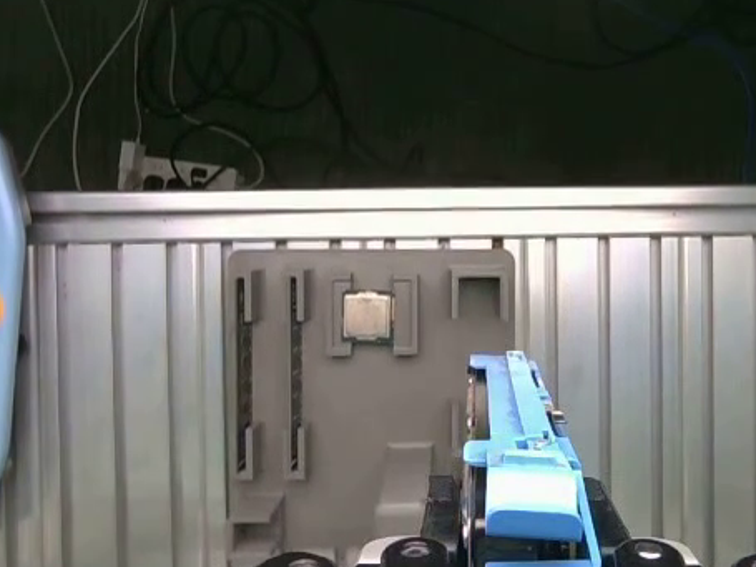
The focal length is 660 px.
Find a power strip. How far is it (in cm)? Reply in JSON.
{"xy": [173, 163], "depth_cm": 129.2}
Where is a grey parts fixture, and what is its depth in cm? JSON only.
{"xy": [373, 376], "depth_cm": 47.4}
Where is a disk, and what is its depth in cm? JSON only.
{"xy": [510, 418], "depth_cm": 17.6}
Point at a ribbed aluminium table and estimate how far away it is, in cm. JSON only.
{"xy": [743, 394], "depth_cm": 49.8}
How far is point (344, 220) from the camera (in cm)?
48.2
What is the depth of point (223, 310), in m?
0.479
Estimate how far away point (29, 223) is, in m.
0.457
